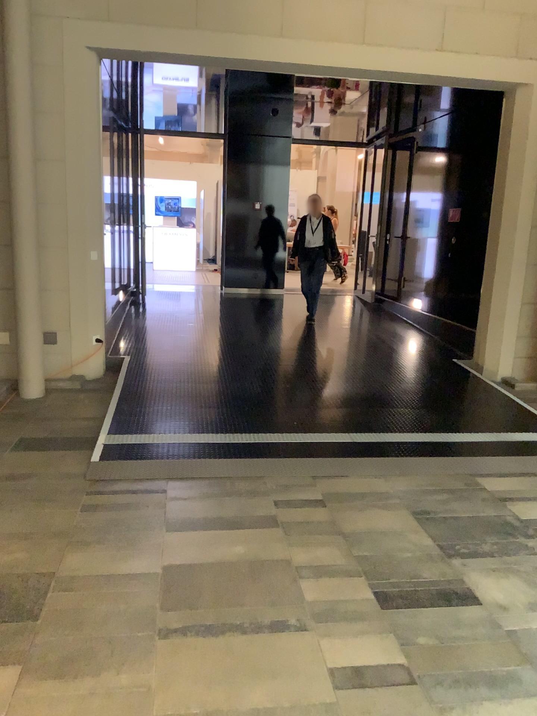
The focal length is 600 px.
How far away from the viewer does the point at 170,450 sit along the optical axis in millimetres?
4039

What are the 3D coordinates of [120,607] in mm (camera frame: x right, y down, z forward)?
(-600, 1008, 2404)

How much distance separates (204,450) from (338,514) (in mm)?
1170

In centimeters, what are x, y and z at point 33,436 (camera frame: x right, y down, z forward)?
(-167, 57, 424)

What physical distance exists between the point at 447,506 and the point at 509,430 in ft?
4.92

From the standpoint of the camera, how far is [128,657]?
2.13 meters

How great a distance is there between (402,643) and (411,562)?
1.96ft

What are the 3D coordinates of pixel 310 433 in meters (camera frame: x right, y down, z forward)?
(0.30, 0.57, 4.43)

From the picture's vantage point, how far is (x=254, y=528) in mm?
3080

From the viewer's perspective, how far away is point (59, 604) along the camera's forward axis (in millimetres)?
2412

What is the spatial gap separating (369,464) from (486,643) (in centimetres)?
178

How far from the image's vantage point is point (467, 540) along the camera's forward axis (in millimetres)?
3059

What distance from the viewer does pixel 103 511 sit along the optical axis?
10.5ft

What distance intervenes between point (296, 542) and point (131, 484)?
1.13 metres

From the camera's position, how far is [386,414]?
15.9ft

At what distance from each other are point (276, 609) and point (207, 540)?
633mm

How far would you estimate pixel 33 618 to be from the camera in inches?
91.4

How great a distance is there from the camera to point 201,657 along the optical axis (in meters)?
2.15
